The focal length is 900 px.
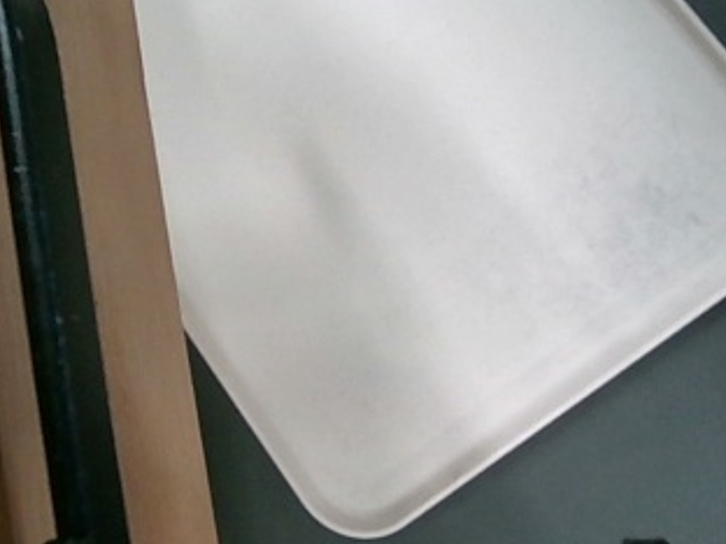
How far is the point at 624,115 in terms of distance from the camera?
1.241ft

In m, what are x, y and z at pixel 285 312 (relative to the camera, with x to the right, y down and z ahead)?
(-0.036, 0.019, 0.429)

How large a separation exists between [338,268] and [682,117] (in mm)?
167

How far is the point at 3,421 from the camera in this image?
18.0 centimetres

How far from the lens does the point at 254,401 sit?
0.435 m

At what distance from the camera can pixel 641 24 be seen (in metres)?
0.375

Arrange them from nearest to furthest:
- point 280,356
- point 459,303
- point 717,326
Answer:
point 717,326 → point 459,303 → point 280,356

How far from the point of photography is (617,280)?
0.382 m

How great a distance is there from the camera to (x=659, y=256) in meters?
0.376

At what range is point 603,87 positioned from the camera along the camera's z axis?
38.1cm

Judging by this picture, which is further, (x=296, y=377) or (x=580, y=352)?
(x=296, y=377)

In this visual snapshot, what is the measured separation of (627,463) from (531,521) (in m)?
0.050

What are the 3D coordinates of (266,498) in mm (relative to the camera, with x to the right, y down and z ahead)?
(-46, 109, 438)

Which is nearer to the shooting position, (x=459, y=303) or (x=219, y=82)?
(x=459, y=303)

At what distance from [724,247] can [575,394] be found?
88mm

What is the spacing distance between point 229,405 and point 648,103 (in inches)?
9.48

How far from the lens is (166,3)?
1.455 feet

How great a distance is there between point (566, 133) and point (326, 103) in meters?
0.112

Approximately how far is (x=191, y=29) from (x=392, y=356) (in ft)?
0.615

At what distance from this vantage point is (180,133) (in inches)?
17.45

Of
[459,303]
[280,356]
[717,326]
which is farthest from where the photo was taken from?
[280,356]

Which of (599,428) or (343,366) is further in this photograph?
(343,366)

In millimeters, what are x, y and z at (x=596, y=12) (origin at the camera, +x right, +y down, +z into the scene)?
(101, -112, 381)
